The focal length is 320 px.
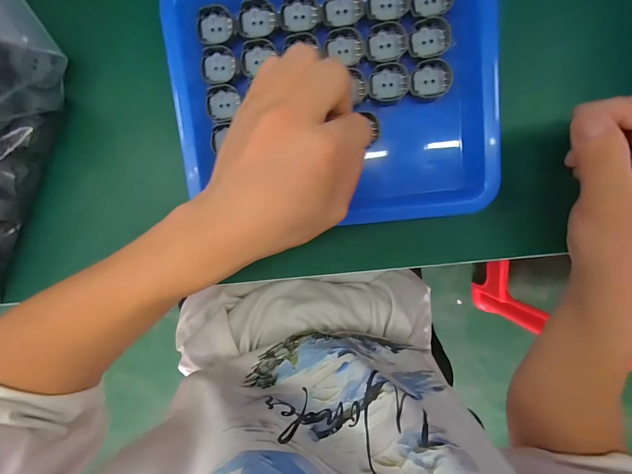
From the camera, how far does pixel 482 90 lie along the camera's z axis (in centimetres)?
21.1

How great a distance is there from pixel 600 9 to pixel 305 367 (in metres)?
0.400

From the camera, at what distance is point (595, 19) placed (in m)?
0.271

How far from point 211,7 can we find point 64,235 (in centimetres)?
22.0

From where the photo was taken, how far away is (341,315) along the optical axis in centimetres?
35.1

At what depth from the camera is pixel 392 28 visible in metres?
0.221

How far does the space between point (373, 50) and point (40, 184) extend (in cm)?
27.8

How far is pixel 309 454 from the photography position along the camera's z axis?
8.20 inches

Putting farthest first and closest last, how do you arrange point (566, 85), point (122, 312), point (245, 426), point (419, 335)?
point (419, 335), point (566, 85), point (245, 426), point (122, 312)

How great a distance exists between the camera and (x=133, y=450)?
233 millimetres

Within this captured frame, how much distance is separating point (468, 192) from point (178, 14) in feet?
0.765

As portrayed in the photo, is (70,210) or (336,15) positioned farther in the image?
(70,210)

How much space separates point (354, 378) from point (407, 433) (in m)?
0.058

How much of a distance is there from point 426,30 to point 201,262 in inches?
8.55

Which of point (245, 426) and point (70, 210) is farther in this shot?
point (70, 210)

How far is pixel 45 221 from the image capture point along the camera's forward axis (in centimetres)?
26.1

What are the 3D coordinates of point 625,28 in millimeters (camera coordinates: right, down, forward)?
(249, -168, 254)

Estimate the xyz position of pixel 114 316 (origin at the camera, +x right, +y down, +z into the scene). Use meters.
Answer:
(-0.119, 0.047, 0.187)

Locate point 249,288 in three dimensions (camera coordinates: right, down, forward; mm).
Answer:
(-82, 64, 387)

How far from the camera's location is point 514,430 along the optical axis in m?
0.311

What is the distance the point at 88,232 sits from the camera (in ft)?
0.917

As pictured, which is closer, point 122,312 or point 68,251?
point 122,312

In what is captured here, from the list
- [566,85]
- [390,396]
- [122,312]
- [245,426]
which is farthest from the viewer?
[566,85]
